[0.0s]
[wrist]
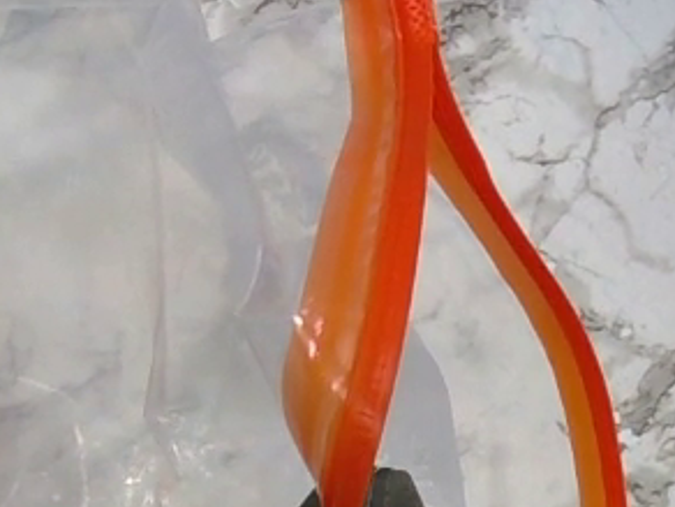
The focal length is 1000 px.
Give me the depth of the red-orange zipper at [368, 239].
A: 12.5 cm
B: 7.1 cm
A
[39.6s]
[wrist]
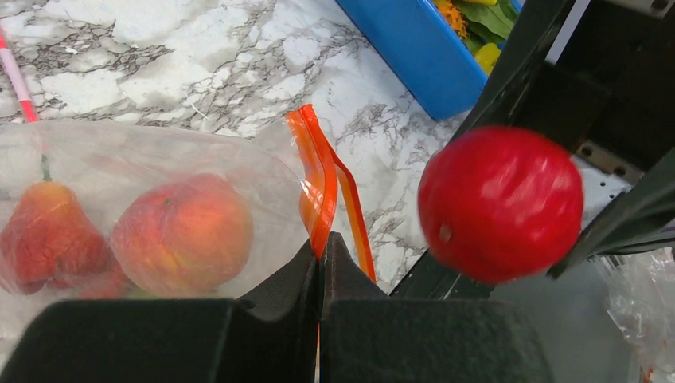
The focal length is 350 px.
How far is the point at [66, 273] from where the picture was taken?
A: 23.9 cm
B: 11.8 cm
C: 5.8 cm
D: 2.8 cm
A
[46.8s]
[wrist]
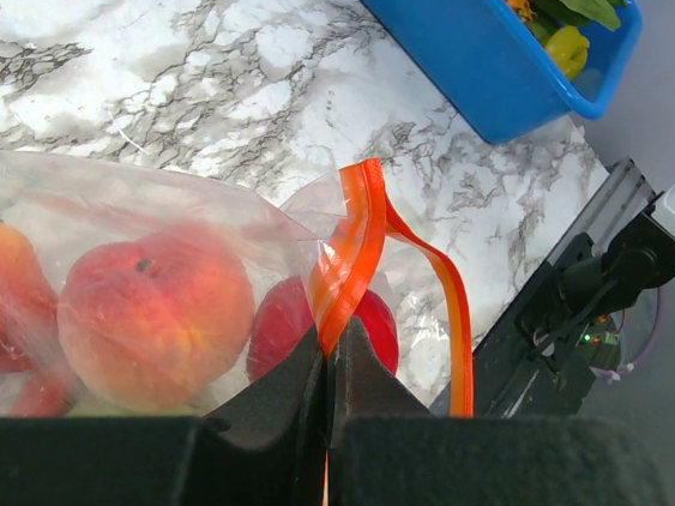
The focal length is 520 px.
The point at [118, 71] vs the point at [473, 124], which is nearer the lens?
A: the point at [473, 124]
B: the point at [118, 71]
B
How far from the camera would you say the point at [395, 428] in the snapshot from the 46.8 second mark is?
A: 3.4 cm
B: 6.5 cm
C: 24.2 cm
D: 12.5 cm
A
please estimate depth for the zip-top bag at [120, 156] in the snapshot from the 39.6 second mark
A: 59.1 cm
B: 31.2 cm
B
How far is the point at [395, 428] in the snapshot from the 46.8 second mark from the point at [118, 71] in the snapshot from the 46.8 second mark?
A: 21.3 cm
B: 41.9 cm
B
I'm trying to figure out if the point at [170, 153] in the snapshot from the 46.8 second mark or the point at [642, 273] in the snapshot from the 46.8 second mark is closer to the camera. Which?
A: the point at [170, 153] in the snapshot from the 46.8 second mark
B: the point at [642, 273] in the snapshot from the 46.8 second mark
A
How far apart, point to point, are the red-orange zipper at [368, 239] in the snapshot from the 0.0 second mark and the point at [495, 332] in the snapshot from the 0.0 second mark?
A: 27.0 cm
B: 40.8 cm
A
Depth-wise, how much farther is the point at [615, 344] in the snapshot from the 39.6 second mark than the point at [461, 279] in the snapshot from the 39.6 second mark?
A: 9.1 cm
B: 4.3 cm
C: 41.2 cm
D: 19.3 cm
D
